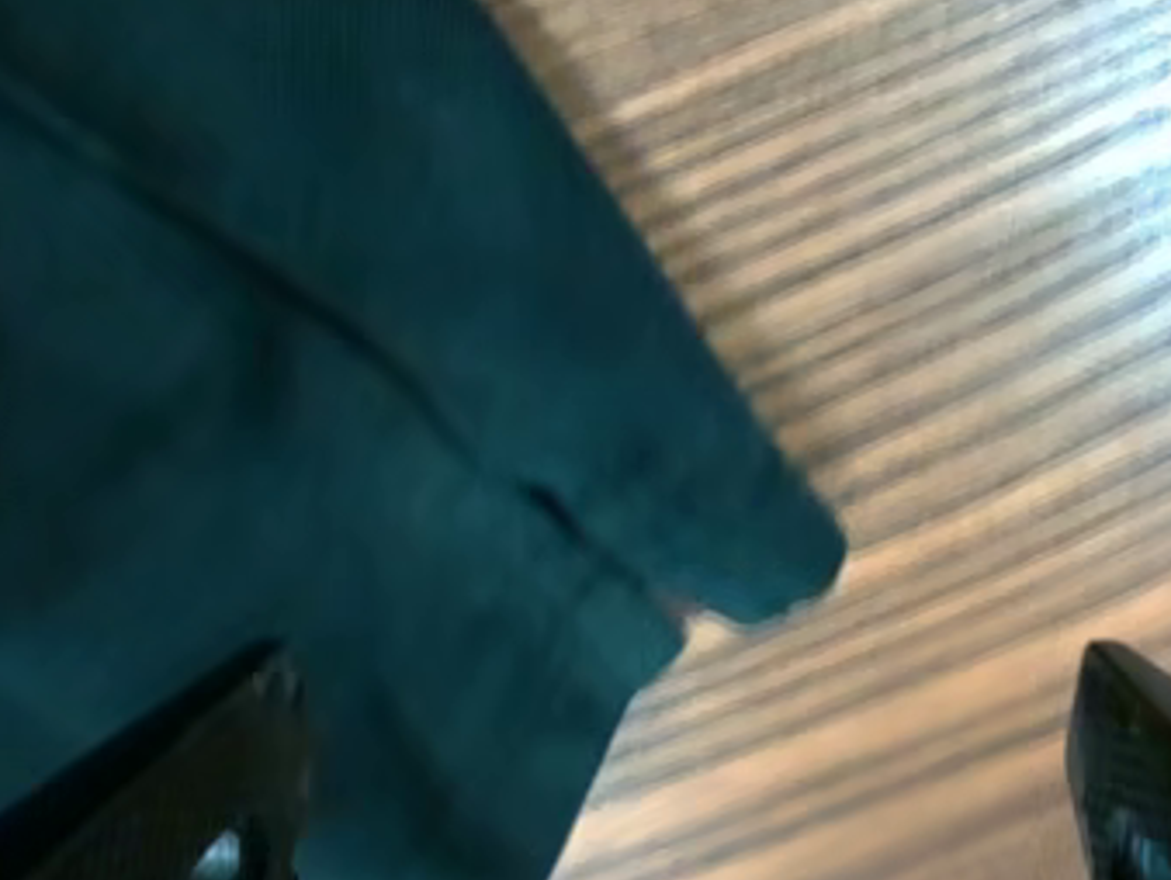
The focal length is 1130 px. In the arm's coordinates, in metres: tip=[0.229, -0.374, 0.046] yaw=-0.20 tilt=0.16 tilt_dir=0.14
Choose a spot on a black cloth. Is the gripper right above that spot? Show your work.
Black cloth: at (147, 348)
Going straight down, the gripper lands at: (629, 393)
Offset right in the image ≈ -0.058 m
Offset up in the image ≈ 0.010 m
Image right, in the arm's axes = (cos(yaw), sin(yaw)) = (cos(-0.20), sin(-0.20)) = (0.980, -0.199)
Image up, in the arm's axes = (-sin(yaw), cos(yaw)) = (0.199, 0.980)
Move = offset right * image right + offset up * image up = -0.058 * (0.980, -0.199) + 0.010 * (0.199, 0.980) = (-0.055, 0.021) m
Goal = tip + move = (0.229, -0.374) + (-0.055, 0.021) = (0.174, -0.353) m
Length of the move = sqrt((-0.055)^2 + 0.021^2) = 0.059 m
Lined up (within 0.02 m)? 0.059 >= 0.02, so no
